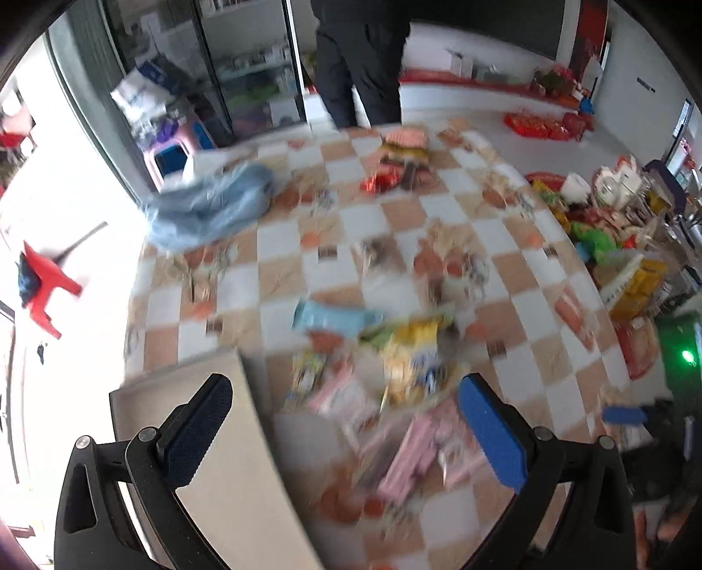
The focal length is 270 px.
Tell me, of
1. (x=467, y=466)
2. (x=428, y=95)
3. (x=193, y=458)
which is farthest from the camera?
(x=428, y=95)

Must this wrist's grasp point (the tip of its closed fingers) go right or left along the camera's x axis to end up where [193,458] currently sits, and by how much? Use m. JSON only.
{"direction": "left", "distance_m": 0.052}

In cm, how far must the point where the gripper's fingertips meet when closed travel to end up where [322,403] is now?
16.5

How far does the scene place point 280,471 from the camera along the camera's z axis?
24.0cm

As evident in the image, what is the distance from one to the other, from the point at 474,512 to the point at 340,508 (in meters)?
0.15

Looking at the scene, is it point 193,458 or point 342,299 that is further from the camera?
point 342,299

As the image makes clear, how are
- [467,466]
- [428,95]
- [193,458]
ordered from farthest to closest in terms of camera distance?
[428,95], [467,466], [193,458]

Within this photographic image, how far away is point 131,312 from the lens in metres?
0.33

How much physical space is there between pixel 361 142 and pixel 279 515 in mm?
606

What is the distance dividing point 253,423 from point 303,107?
161.5 centimetres

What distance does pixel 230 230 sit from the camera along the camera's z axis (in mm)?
378

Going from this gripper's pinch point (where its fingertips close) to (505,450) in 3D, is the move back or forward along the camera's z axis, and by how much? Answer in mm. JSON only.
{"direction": "back", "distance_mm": 67}

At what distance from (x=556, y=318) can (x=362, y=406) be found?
297 millimetres

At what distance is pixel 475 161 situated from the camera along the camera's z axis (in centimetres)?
44.6

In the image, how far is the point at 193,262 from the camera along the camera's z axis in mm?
362

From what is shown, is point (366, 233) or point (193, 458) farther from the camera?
point (366, 233)

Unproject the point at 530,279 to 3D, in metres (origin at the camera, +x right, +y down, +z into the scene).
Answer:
(0.268, -0.026, 0.327)

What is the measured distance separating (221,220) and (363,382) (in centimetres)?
30.7

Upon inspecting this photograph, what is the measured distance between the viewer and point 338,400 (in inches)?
10.78

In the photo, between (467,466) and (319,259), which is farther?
(319,259)

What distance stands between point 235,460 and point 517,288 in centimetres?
41.4

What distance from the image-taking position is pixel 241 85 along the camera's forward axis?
105.5 centimetres

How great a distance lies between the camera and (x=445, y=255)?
1.142 ft

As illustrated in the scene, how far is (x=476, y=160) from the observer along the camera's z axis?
447 mm

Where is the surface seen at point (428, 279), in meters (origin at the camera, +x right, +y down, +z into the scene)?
(0.105, -0.022, 0.333)

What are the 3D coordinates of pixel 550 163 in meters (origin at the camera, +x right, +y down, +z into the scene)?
(1.256, -0.822, 1.152)

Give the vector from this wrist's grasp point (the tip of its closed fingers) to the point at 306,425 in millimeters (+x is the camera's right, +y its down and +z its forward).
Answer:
(-41, 101, 133)
